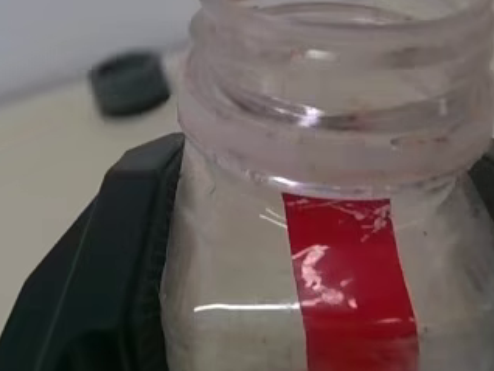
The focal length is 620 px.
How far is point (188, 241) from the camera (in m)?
0.070
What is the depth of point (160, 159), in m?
0.080
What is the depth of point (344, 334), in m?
0.061
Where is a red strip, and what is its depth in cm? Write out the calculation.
Location: (356, 311)
Opposite edges: (306, 335), (415, 323)
Apparent span = √((415 - 306)² + (335 - 323)²) = 110 px
Actual span ≈ 1.1 cm
Depth = focal length · actual span / apparent span = 620 · 1.1 / 110 = 6.2 cm
